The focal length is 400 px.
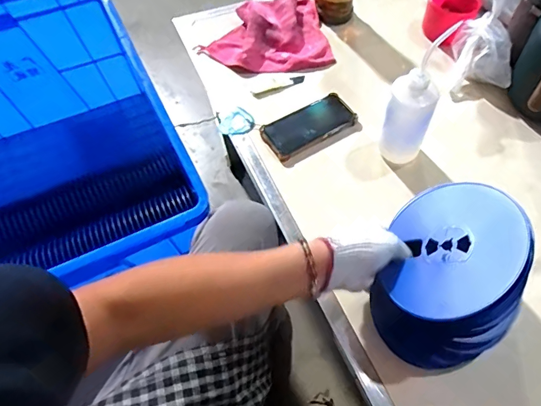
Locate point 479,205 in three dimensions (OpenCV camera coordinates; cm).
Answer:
(24.0, 0.3, 42.9)

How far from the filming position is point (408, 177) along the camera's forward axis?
0.64 meters

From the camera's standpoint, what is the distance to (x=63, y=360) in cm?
29.9

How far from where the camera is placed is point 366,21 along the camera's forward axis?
2.882 ft

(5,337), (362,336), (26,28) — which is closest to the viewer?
(5,337)

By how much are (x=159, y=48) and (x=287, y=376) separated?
1.28m

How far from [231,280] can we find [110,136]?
1.03 metres

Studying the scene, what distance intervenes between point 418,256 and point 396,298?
5.7cm

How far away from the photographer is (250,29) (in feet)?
2.66

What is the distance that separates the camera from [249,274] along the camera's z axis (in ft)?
1.41

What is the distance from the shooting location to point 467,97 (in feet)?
2.37

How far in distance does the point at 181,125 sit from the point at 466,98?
0.93m

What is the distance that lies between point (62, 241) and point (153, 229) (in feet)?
1.11

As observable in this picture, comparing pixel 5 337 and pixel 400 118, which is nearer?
pixel 5 337

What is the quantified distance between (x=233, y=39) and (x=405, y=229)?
21.25 inches

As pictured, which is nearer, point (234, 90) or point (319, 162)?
point (319, 162)

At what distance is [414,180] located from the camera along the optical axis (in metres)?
0.64

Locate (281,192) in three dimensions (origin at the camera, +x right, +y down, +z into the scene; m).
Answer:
(0.021, -0.015, 0.651)

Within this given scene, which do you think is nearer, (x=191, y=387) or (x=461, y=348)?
(x=461, y=348)

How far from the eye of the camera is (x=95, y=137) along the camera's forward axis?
131.5 cm

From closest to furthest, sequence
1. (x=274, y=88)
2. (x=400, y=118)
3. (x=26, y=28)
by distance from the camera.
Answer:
(x=400, y=118) → (x=274, y=88) → (x=26, y=28)

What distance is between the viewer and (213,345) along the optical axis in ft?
1.81

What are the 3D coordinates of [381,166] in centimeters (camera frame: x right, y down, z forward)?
(19.0, -6.1, 66.0)
